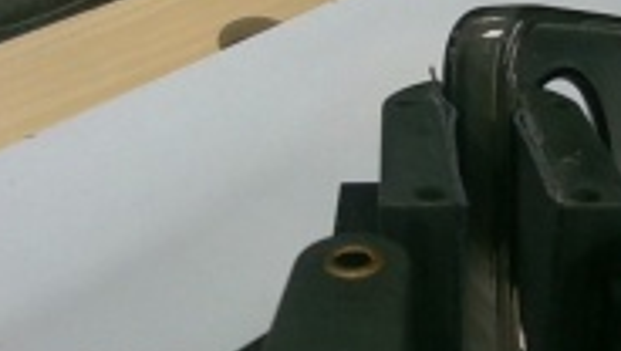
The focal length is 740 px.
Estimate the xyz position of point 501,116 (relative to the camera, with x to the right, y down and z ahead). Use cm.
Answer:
(2.8, -0.8, 10.3)

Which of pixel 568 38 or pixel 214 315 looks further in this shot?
pixel 214 315

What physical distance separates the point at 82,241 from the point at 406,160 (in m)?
0.279

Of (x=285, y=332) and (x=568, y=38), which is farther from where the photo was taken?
(x=568, y=38)

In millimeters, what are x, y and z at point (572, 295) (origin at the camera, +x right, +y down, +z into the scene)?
(28, 13, 78)

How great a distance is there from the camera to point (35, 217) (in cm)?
35.1

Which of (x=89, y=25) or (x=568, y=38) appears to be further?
(x=89, y=25)

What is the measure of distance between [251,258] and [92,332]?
70 mm

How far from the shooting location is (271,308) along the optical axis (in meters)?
0.327

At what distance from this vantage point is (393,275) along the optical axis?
2.80 inches

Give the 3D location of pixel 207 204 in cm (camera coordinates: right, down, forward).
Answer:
(-4.7, 1.3, 36.0)

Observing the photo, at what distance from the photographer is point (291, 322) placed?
0.066 meters

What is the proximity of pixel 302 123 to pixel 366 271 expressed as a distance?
0.327 m

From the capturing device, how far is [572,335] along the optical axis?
8.0 cm

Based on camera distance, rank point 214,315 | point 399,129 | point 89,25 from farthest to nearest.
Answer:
point 89,25
point 214,315
point 399,129

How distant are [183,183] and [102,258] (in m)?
0.051

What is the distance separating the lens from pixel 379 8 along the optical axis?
46.3cm

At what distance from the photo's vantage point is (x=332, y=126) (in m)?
0.396

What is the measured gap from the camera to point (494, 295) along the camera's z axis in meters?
0.098

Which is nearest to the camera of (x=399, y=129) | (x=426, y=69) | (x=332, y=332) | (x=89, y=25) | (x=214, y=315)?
(x=332, y=332)

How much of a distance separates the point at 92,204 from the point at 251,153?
0.077m

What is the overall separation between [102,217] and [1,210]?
0.143 feet

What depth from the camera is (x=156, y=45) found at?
1.508 ft
